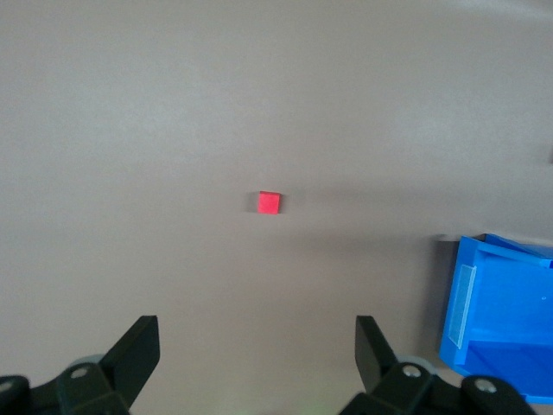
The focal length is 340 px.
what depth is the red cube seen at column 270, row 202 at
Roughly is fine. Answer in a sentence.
From the viewpoint of this photo, the red cube seen at column 270, row 202 is 59 cm away.
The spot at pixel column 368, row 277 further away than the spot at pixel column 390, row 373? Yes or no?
Yes
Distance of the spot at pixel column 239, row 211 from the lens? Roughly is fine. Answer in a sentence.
The spot at pixel column 239, row 211 sits 62 cm from the camera.
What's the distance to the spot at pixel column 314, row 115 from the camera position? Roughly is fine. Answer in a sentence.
The estimated depth of the spot at pixel column 314, row 115 from the camera is 59 cm.
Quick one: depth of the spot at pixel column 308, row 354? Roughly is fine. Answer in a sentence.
The estimated depth of the spot at pixel column 308, row 354 from the camera is 67 cm.
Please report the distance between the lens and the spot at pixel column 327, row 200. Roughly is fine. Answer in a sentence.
The spot at pixel column 327, row 200 lies at roughly 62 cm from the camera.
